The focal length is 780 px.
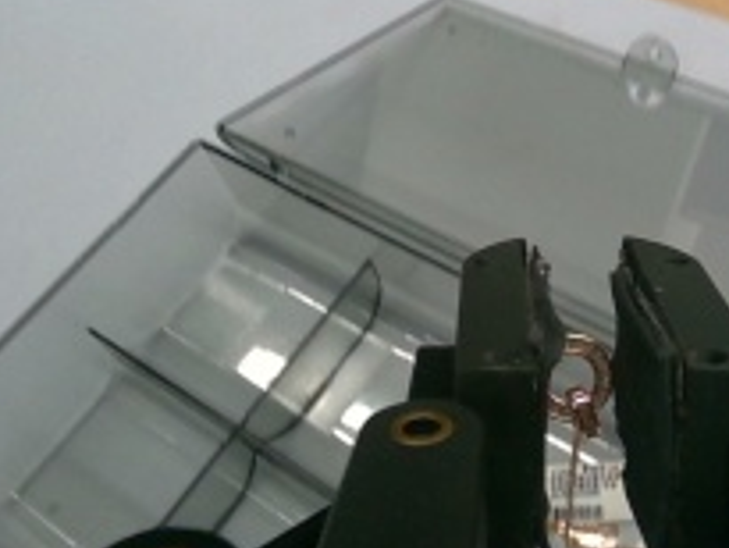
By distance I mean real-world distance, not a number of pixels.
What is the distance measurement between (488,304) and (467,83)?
21.7 centimetres

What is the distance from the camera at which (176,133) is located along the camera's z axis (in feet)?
1.045

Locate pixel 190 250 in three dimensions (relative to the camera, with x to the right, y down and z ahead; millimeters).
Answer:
(-53, -7, 260)

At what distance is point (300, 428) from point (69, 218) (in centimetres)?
13.4

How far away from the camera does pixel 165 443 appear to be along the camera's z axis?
0.245 metres

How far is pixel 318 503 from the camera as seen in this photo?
22.1 cm

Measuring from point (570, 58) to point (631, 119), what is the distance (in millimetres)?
38

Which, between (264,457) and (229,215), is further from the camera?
(229,215)

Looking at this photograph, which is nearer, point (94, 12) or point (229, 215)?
point (229, 215)

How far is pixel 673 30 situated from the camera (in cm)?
28.4

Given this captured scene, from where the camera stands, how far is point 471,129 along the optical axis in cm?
27.9

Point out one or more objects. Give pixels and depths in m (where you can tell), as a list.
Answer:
- open box (83,425): 0.254 m
- pale tag (595,499)

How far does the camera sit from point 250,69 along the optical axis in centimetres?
32.9

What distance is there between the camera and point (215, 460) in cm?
23.4

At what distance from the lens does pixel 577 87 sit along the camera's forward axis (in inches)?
10.93

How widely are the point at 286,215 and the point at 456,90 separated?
0.290 feet

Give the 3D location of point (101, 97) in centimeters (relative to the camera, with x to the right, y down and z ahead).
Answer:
(-10.4, -7.2, 33.9)

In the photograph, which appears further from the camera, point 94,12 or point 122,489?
point 94,12
